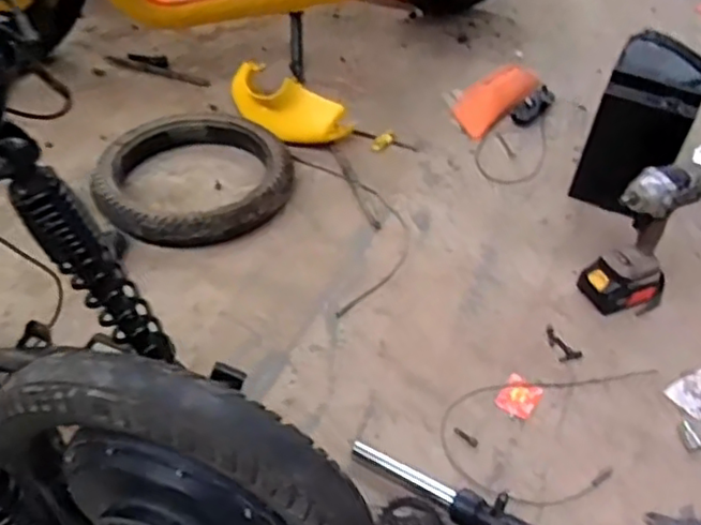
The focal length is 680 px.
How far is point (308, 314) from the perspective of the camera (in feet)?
3.598

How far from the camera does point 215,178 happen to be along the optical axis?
135.2cm

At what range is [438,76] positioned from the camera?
167.0 centimetres

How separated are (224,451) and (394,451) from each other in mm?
456

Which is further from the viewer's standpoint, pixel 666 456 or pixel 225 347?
pixel 225 347

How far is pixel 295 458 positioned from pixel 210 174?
930 millimetres

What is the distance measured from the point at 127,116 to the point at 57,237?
38.25 inches

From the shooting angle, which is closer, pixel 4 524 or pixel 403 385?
pixel 4 524

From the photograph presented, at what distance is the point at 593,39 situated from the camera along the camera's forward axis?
1.905m

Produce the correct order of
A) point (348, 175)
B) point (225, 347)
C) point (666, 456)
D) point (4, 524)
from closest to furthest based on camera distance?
point (4, 524)
point (666, 456)
point (225, 347)
point (348, 175)

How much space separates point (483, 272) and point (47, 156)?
900mm

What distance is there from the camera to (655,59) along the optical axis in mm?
1181

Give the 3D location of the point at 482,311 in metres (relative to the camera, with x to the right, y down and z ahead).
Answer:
(0.221, 0.081, 1.127)

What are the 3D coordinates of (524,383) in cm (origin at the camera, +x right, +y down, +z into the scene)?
(26.2, 18.2, 101.7)

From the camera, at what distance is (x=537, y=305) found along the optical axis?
1136 millimetres

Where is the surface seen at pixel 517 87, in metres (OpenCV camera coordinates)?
(0.386, -0.406, 1.563)

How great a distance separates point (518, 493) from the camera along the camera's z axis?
2.936 feet

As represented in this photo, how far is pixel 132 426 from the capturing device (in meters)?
0.513

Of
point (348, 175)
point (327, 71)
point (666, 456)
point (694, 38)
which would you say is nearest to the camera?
point (666, 456)

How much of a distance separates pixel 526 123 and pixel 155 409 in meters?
1.219

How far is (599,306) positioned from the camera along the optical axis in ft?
3.656

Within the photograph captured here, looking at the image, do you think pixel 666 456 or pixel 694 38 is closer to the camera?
pixel 666 456

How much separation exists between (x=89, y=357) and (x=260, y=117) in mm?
953
